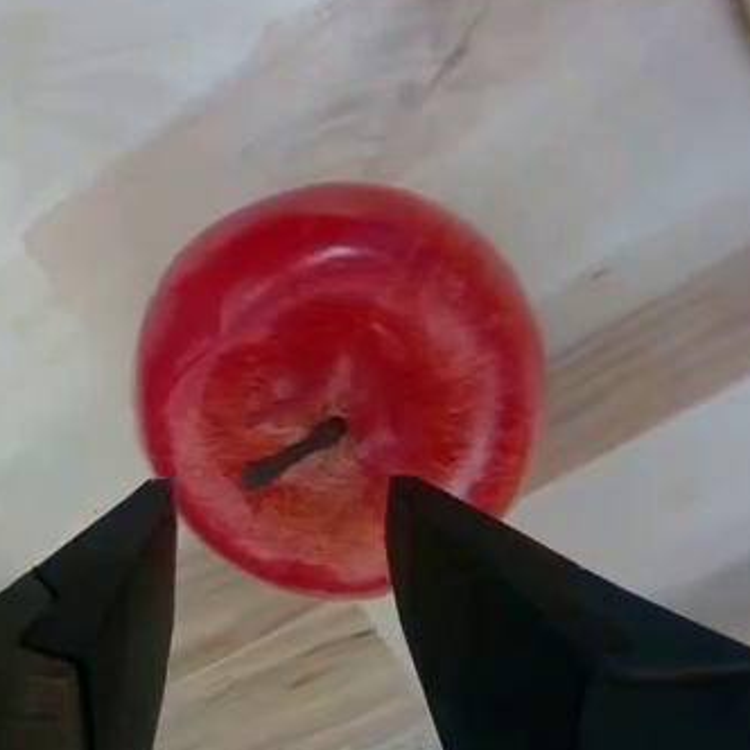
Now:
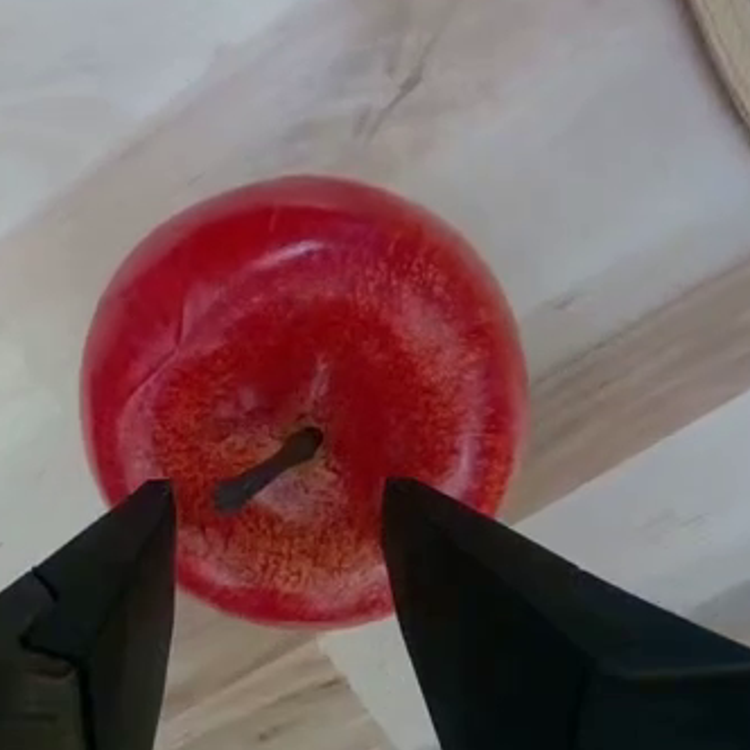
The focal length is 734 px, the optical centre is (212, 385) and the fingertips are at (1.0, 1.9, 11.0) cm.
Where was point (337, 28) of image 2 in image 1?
[386, 2]
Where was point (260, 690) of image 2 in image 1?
[298, 638]
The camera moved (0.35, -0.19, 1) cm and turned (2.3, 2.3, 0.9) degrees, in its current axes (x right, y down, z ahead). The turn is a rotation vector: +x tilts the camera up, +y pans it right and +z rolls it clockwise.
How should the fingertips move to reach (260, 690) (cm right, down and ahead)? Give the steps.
Same point in image 1: (298, 638)
Lens distortion: small
With the camera's turn undone = (298, 638) rotated by (-2.3, -2.3, -0.9) degrees = (274, 669)
Disparity in y = 669 − 690 = -21 px
Pixels from centre = 669 − 385 = 284 px
Depth = (focal length × move down − pixels from centre × move ahead) / disparity = (734 × (-0.19) − 284 × 1) / (-21) = (-139.46 − 284) / (-21) = -423.46 / (-21) = 20.2 cm
Right of the camera = (x − centre x) × depth / focal length = (260 − 212) × 20.2 / 734 = 1.3 cm
Down from the camera = (y − centre y) × depth / focal length = (690 − 385) × 20.2 / 734 = 8.4 cm
From the fingertips = (right, down, depth) − fingertips = (1.3, 8.4, 20.2) − (1.0, 1.9, 11.0) = (0.3, 6.5, 9.2) cm
Between the fingers? no
